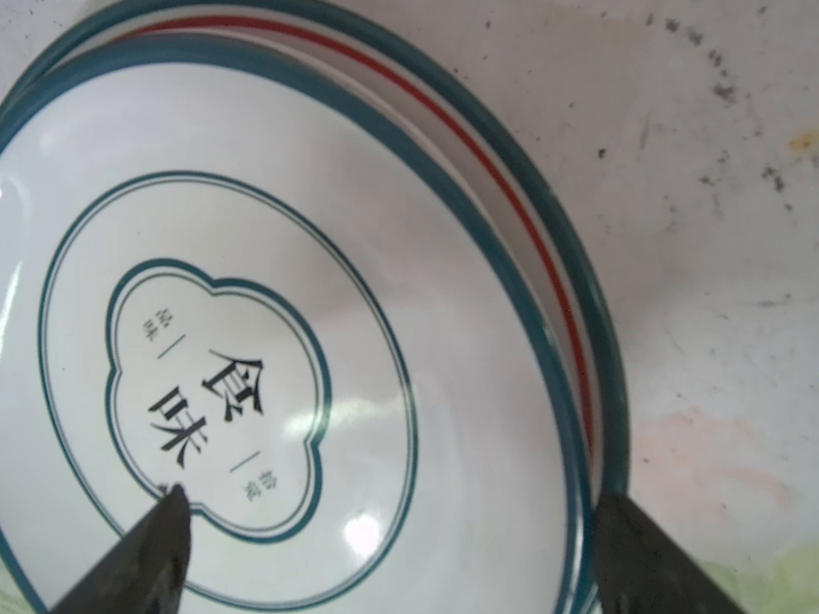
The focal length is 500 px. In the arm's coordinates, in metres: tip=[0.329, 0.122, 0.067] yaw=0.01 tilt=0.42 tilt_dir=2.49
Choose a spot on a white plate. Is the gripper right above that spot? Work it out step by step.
White plate: pixel (238, 309)
Going straight down, the gripper lands at: (422, 439)
Offset right in the picture: about -0.051 m
Offset up in the picture: about 0.024 m
Picture right, in the arm's axes = (cos(yaw), sin(yaw)) = (cos(0.01), sin(0.01)) = (1.000, 0.010)
Picture up, in the arm's axes = (-sin(yaw), cos(yaw)) = (-0.010, 1.000)
Move = offset right * picture right + offset up * picture up = -0.051 * (1.000, 0.010) + 0.024 * (-0.010, 1.000) = (-0.051, 0.023) m
Target = tip + move = (0.329, 0.122) + (-0.051, 0.023) = (0.278, 0.145) m
Length of the move = sqrt((-0.051)^2 + 0.023^2) = 0.056 m
Lined up (within 0.02 m)? 0.056 >= 0.02, so no
